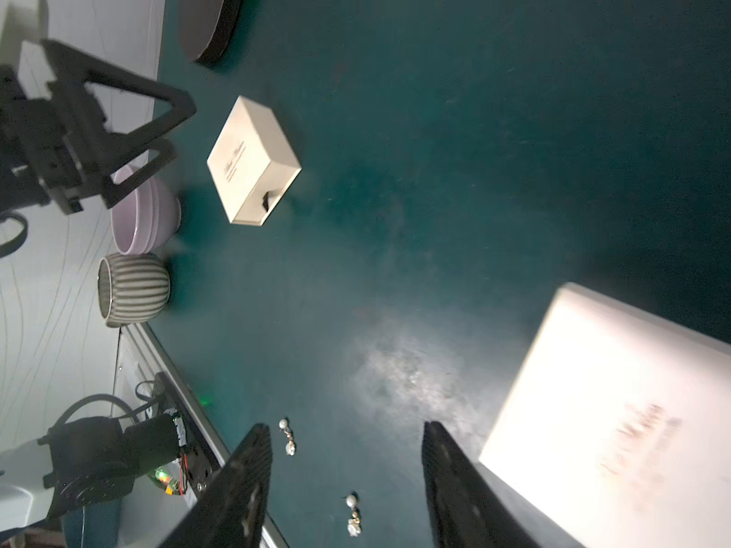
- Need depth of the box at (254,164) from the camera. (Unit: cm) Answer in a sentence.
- The range from the camera to the box at (254,164) is 28.0 cm.
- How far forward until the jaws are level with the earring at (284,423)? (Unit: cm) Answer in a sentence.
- For the fingertips to be even with the earring at (284,423), the arm must advance 14.5 cm.
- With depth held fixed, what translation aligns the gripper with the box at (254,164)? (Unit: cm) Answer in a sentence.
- Aligning the claw with the box at (254,164) in the gripper's frame takes 7.5 cm to the left and 4.3 cm up.
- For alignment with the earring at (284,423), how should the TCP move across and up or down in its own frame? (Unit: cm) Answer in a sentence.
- Aligning the claw with the earring at (284,423) in the gripper's frame takes 5.1 cm to the left and 17.4 cm down.
